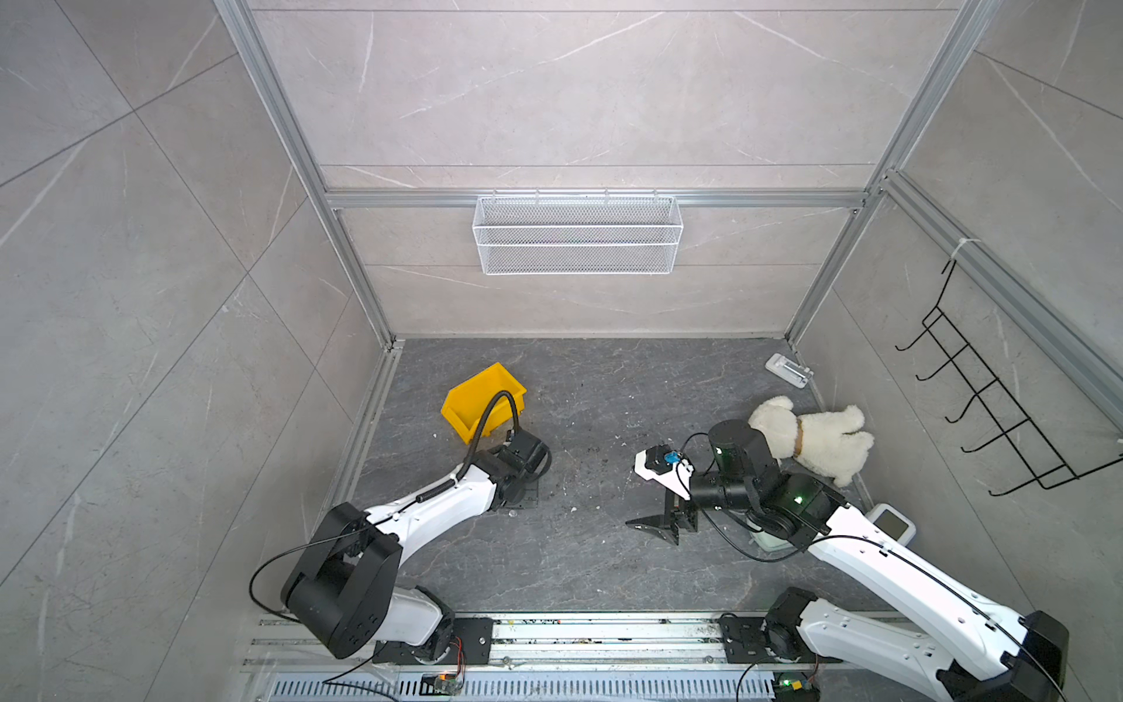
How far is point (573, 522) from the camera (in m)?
0.892
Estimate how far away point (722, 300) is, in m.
1.176
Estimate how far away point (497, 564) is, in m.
0.838
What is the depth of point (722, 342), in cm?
122.7
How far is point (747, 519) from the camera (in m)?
0.872
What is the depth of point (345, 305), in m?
1.072
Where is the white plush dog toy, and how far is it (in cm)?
(827, 443), 91.3 cm
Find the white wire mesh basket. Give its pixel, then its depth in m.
(538, 239), 1.029 m
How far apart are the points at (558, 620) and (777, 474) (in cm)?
48.6
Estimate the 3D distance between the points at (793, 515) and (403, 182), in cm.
95.2
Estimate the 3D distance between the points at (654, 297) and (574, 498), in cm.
58.2
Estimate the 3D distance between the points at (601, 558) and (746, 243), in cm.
80.6
